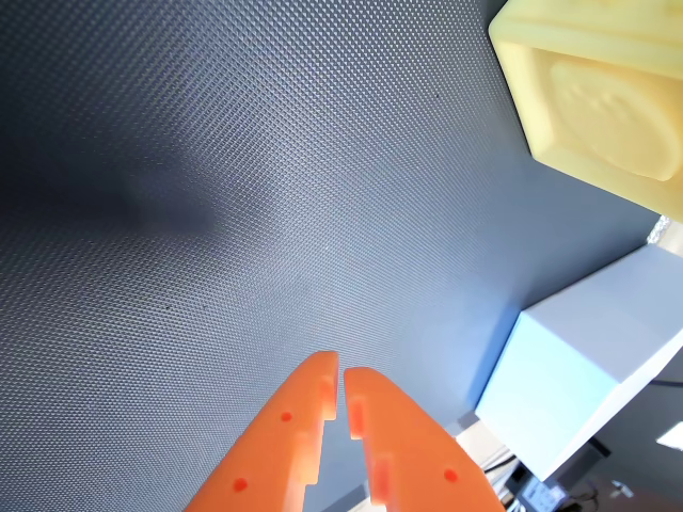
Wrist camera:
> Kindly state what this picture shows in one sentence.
The picture shows the orange tips of a gripper above a grey textured surface, with a pale yellow object at the upper right and a pale, box-shaped object at the lower right.
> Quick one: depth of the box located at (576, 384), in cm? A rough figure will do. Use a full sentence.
The distance from the camera to the box located at (576, 384) is 32 cm.
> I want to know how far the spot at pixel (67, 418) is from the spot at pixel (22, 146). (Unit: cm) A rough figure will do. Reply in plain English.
Straight-line distance, the spot at pixel (67, 418) to the spot at pixel (22, 146): 12 cm.
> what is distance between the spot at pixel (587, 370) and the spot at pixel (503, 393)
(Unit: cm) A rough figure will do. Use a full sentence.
The 3D distance between the spot at pixel (587, 370) and the spot at pixel (503, 393) comes to 12 cm.
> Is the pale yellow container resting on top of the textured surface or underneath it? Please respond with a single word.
On
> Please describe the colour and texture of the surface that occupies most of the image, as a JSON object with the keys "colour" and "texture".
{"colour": "dark grey", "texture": "finely woven or dimpled"}
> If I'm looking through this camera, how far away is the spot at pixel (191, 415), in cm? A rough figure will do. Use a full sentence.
In camera coordinates, the spot at pixel (191, 415) has a depth of 20 cm.
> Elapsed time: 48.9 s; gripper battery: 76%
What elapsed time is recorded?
The recorded elapsed time is 48.9 s.
